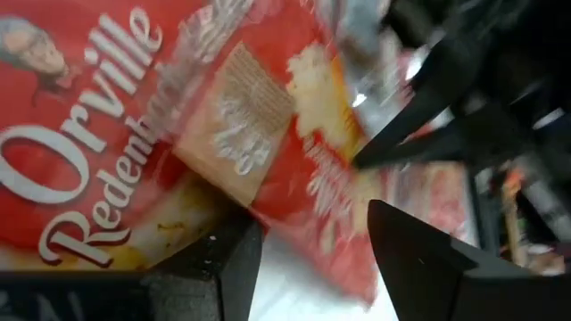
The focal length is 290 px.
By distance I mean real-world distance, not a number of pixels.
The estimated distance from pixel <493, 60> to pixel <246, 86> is 136 mm.
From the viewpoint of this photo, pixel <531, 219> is 176 mm away.
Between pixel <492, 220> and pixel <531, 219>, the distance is 348 mm.
